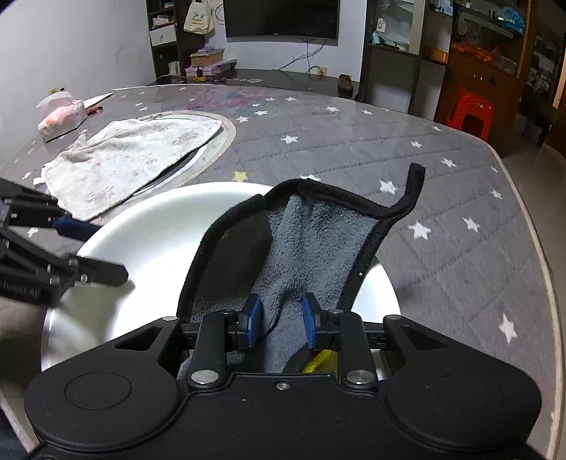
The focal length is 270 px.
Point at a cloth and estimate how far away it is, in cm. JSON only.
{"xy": [292, 241], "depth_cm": 14.2}
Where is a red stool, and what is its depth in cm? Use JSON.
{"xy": [470, 115], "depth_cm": 143.7}
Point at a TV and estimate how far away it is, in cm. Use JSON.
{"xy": [246, 18], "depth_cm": 177.6}
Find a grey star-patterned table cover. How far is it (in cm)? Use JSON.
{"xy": [464, 265], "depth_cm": 20.3}
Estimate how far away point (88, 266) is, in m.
0.143
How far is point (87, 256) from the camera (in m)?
0.160
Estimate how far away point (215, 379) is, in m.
0.054
